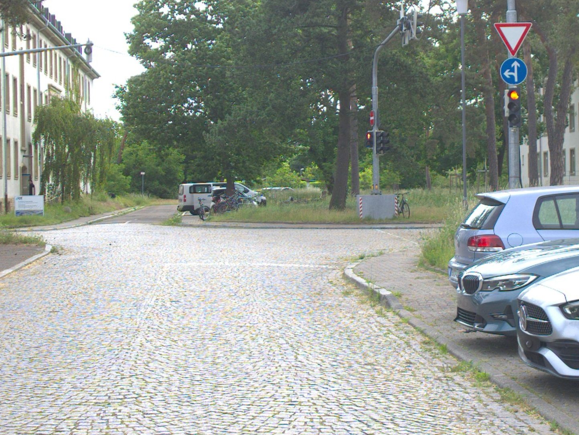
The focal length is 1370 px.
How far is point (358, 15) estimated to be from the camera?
195 ft

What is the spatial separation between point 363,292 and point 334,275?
189 inches

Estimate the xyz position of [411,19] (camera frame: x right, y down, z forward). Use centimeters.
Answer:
(462, -746, 5200)

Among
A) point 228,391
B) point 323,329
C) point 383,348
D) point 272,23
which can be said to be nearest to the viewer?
point 228,391

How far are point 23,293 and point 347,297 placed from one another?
5087 millimetres

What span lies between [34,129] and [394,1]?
32.2 m

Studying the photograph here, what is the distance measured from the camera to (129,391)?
10.1 m

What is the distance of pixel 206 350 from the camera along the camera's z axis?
1279 centimetres

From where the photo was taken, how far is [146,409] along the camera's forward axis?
30.6 feet

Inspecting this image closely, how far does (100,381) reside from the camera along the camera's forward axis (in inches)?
425

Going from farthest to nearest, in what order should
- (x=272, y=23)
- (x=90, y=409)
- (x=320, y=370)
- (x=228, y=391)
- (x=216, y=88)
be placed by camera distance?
(x=216, y=88) > (x=272, y=23) > (x=320, y=370) > (x=228, y=391) > (x=90, y=409)

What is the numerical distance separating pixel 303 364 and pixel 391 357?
3.76 ft

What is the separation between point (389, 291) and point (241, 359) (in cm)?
702

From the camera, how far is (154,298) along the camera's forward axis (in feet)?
62.5

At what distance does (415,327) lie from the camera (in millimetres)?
15510

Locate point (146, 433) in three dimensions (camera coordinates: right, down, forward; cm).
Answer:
(-87, 131, 835)

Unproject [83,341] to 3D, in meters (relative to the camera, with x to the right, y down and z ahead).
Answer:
(-2.07, 1.23, 13.78)

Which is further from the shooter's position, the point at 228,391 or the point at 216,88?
the point at 216,88

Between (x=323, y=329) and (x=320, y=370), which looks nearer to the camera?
(x=320, y=370)

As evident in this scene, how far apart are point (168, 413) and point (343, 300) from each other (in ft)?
32.8

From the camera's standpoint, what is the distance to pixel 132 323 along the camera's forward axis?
1554 centimetres

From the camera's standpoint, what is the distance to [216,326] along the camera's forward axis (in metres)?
14.9
